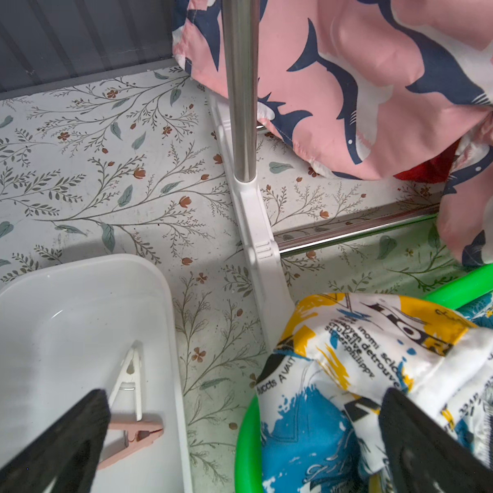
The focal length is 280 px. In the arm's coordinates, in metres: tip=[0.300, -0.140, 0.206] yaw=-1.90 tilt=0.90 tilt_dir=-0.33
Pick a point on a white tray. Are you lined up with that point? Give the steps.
White tray: pixel (58, 329)
Spot straight below the gripper: (243, 389)
Offset right in the image ≈ -0.191 m
Offset up in the image ≈ 0.054 m
Image right, in the arm's axes = (cos(yaw), sin(yaw)) = (cos(-1.90), sin(-1.90)) = (-0.323, -0.946)
Image up, in the arm's axes = (-sin(yaw), cos(yaw)) = (0.946, -0.323)
Move = offset right · image right + offset up · image up = -0.191 · (-0.323, -0.946) + 0.054 · (0.946, -0.323) = (0.113, 0.163) m
New position = tip + move = (0.300, -0.140) + (0.113, 0.163) = (0.413, 0.023) m
Distance to move = √(0.113² + 0.163²) = 0.198 m
Lined up (within 0.02 m)? 0.198 ≥ 0.02, so no
